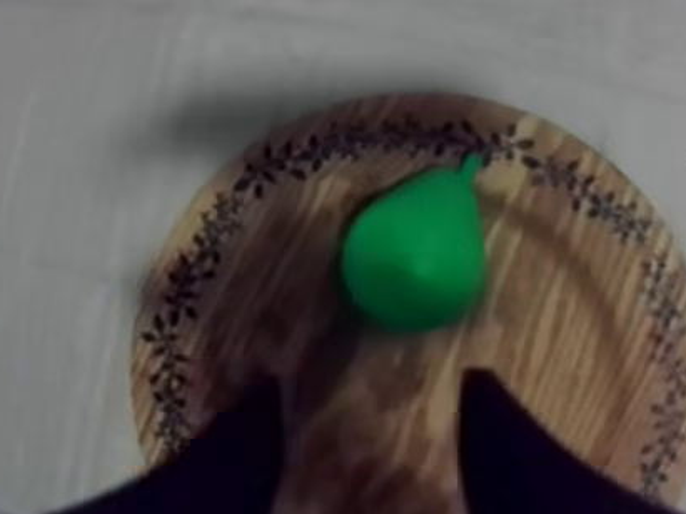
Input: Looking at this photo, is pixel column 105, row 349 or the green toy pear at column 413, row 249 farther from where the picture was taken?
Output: pixel column 105, row 349
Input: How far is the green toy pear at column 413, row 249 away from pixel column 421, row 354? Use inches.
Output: 2.8 inches
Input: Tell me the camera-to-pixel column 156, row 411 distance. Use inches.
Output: 13.1 inches
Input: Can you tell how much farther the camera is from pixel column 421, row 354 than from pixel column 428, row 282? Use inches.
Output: 1.8 inches
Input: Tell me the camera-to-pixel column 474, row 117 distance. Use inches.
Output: 12.5 inches
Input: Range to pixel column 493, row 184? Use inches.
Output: 12.6 inches
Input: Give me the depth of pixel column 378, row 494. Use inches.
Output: 12.9 inches
